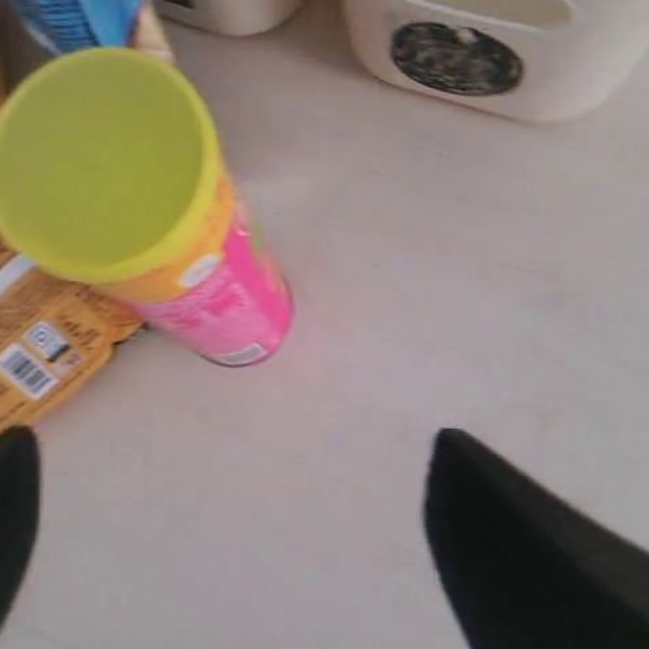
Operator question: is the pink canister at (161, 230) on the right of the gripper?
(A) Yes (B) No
B

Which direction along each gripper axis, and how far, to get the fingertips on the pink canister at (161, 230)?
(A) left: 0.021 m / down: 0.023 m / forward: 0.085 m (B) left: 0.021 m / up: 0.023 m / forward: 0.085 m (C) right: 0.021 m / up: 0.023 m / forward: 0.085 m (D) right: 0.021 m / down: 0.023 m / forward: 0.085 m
B

